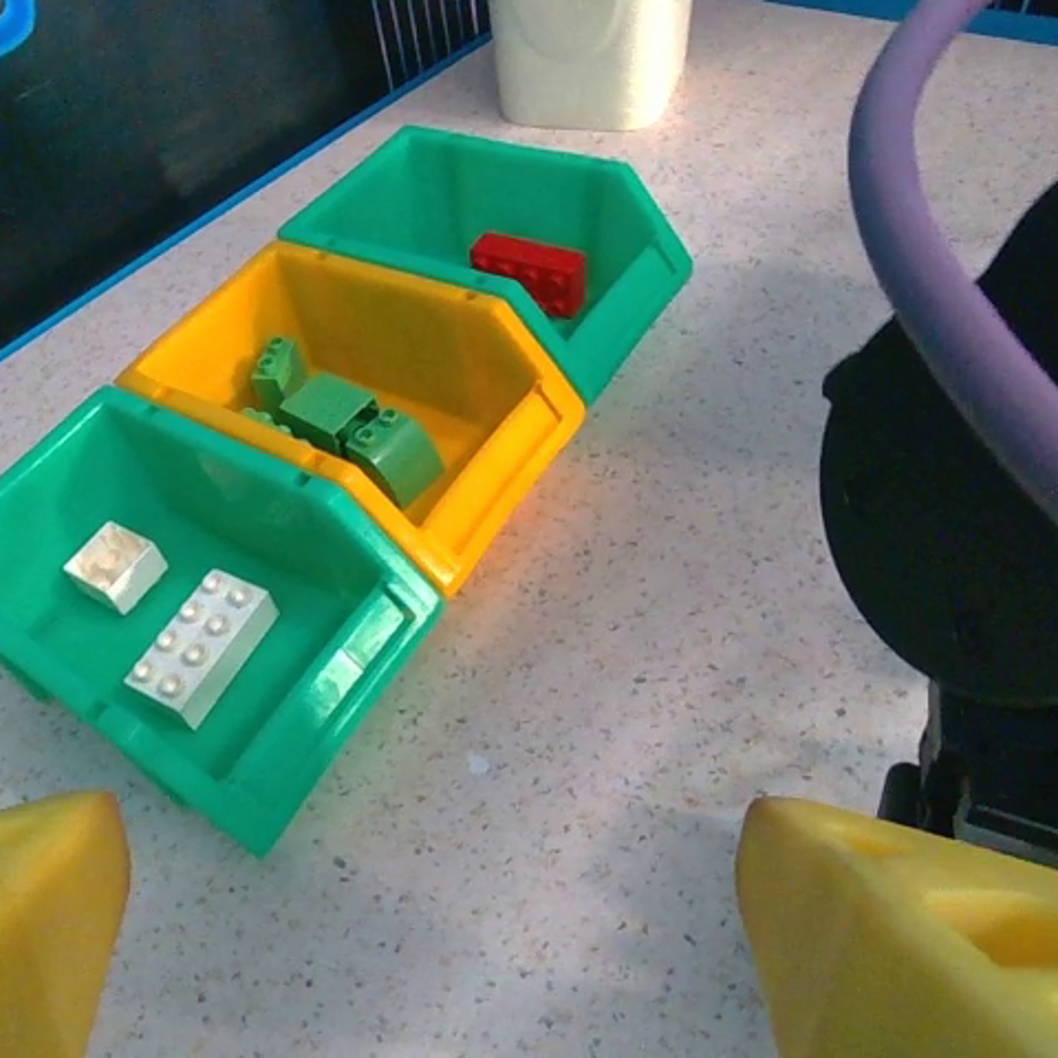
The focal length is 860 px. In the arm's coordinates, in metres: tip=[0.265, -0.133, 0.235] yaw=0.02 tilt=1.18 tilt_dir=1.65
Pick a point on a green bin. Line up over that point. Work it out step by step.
Green bin: pixel (638, 276)
Where the gripper would land: below the image
Gap right in the image ≈ 0.080 m
Gap up in the image ≈ 0.346 m
Image right, in the arm's axes = (cos(yaw), sin(yaw)) = (cos(0.02), sin(0.02)) = (1.000, 0.020)
Image up, in the arm's axes = (-sin(yaw), cos(yaw)) = (-0.020, 1.000)
Move = gap right × image right + gap up × image up = 0.080 × (1.000, 0.020) + 0.346 × (-0.020, 1.000) = (0.073, 0.348) m
Target = tip + move = (0.265, -0.133) + (0.073, 0.348) = (0.338, 0.215) m
Distance to move = √(0.073² + 0.348²) = 0.356 m
Lined up to begin with (within 0.02 m)? 0.356 ≥ 0.02, so no
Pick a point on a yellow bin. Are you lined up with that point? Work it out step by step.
Yellow bin: pixel (486, 461)
Where the gripper would land: below the image
Gap right in the image ≈ -0.002 m
Gap up in the image ≈ 0.229 m
Image right, in the arm's axes = (cos(yaw), sin(yaw)) = (cos(0.02), sin(0.02)) = (1.000, 0.020)
Image up, in the arm's axes = (-sin(yaw), cos(yaw)) = (-0.020, 1.000)
Move = gap right × image right + gap up × image up = -0.002 × (1.000, 0.020) + 0.229 × (-0.020, 1.000) = (-0.007, 0.229) m
Target = tip + move = (0.265, -0.133) + (-0.007, 0.229) = (0.258, 0.096) m
Distance to move = √((-0.007)² + 0.229²) = 0.229 m
Lined up (within 0.02 m)? 0.229 ≥ 0.02, so no
